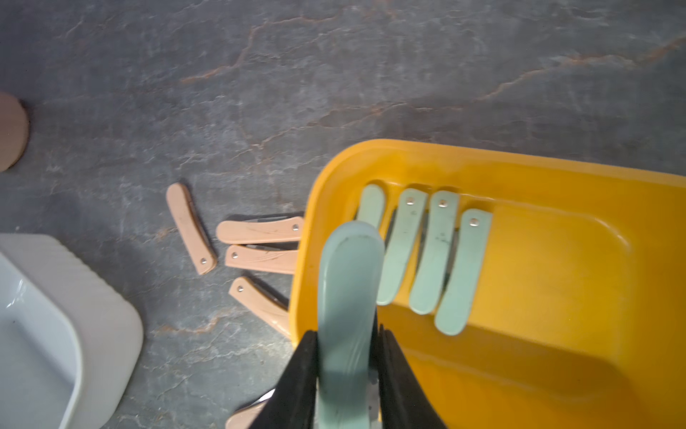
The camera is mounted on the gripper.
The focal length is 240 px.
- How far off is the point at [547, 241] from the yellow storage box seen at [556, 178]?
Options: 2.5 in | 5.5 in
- 2.5 in
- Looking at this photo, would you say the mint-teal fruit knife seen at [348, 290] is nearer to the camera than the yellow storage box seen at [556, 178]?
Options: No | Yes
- Yes
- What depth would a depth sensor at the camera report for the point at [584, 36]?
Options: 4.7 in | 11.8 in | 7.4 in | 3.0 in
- 7.4 in
